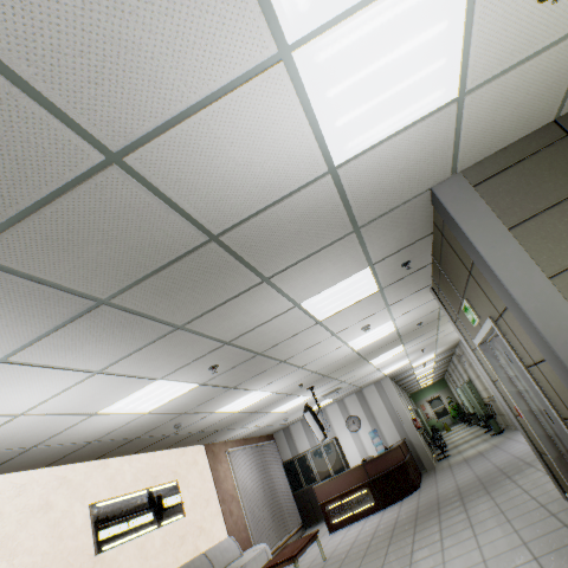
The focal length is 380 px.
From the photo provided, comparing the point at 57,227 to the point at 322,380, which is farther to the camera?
the point at 322,380

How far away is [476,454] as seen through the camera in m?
11.6

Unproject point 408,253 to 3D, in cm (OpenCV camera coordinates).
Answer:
(154, -38, 456)

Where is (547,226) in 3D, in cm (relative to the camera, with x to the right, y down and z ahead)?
(215, -47, 296)

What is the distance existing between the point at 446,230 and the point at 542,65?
5.19 feet

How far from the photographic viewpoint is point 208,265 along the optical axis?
122 inches

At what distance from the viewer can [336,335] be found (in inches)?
257

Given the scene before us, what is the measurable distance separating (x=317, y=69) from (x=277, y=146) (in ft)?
1.65

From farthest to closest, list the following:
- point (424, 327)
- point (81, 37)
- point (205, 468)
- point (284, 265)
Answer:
point (205, 468) → point (424, 327) → point (284, 265) → point (81, 37)

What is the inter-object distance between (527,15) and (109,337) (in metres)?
3.91

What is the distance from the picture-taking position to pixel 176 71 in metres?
1.65

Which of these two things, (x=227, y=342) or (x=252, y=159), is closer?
(x=252, y=159)

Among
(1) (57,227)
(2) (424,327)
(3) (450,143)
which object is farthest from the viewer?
(2) (424,327)

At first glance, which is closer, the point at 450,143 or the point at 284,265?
the point at 450,143

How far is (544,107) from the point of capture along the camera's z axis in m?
2.93

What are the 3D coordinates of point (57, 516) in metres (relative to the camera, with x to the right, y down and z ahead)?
(-3.47, 3.55, 6.28)

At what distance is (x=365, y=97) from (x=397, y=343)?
800 cm

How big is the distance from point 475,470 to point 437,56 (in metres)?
10.3

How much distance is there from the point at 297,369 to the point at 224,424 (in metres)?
2.98

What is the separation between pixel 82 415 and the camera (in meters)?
5.01

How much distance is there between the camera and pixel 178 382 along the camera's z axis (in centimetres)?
536

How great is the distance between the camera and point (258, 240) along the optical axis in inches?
121

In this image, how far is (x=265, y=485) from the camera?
12.4m
